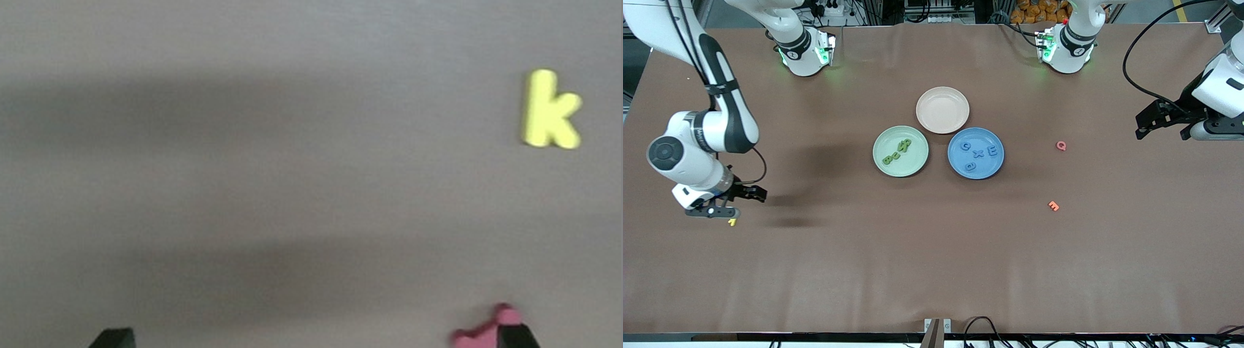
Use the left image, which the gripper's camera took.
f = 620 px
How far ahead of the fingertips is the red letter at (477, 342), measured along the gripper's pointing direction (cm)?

10.1 centimeters along the approach axis.

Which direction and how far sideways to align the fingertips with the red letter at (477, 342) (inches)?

About 2.5 inches right, I think.

